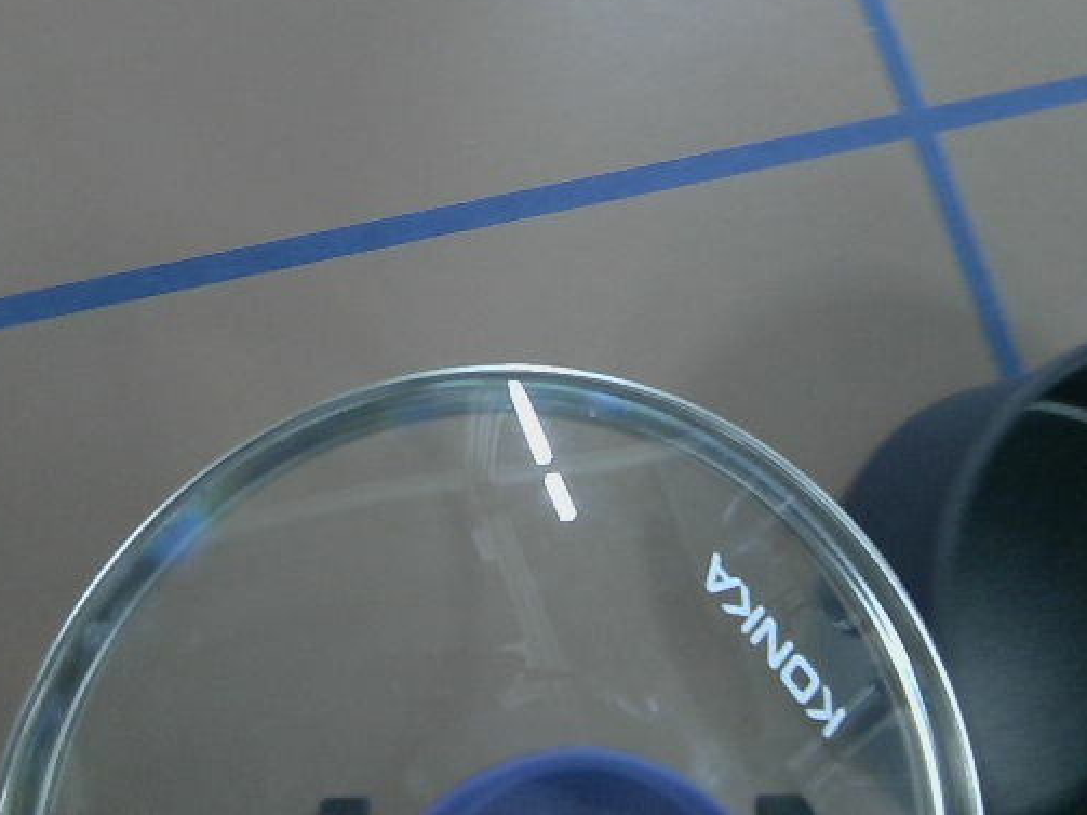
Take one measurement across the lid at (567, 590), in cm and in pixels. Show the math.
Actual size: about 16.1 cm
Opposite edges: (87, 590), (902, 590)
Size in pixels = 902 - 87 = 815 px
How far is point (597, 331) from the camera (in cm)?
34.2
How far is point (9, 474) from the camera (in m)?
0.315
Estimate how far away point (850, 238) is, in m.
0.357
